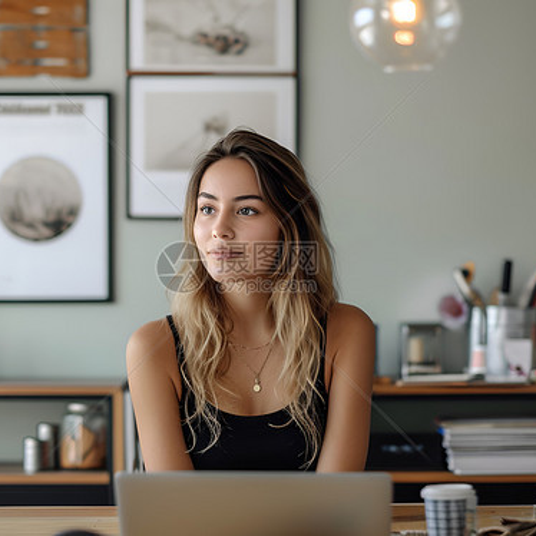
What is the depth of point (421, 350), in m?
2.719
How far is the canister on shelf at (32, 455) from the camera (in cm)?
255.3
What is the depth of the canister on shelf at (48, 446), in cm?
260.0
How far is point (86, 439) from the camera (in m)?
2.555
